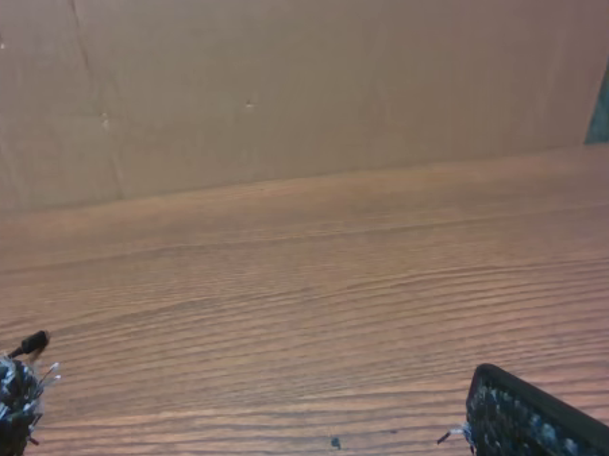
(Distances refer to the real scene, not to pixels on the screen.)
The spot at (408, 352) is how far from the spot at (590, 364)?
4.6 inches
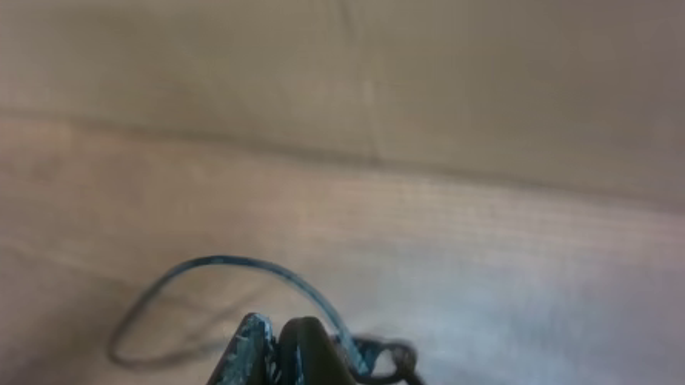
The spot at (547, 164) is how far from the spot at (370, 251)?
6.3 inches
